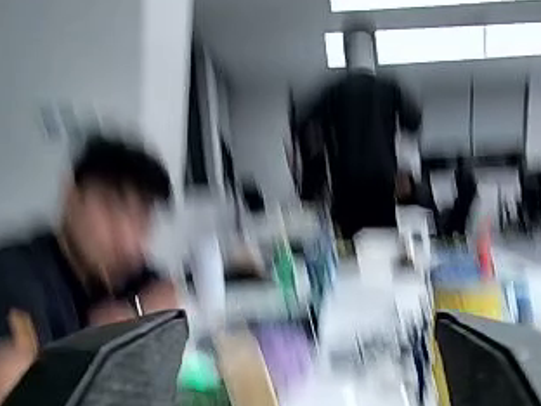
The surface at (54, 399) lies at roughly 0.06 metres from the camera.
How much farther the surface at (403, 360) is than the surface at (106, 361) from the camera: 0.77 metres.
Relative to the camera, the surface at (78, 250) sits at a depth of 1.01 metres.
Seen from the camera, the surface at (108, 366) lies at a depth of 0.07 metres.
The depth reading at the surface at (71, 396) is 0.06 metres.
